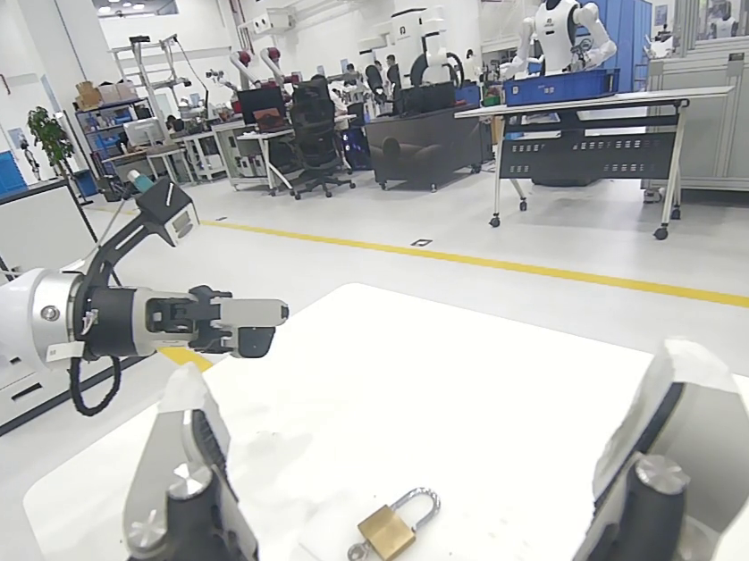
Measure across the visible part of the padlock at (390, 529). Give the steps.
Physical span ~ 9.9 cm
Opposite edges: (350, 560), (437, 495)
Span in the image = sqrt((437 - 350)**2 + (560 - 495)**2) = 109 px
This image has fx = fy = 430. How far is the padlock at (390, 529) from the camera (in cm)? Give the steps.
Depth = focal length * physical span / span in the image = 430 * 9.9 / 109 = 39.1 cm
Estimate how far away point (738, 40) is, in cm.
224.3
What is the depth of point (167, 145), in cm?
580.0
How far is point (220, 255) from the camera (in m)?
3.772
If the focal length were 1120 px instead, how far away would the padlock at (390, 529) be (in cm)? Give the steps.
Depth = focal length * physical span / span in the image = 1120 * 9.9 / 109 = 101.7 cm
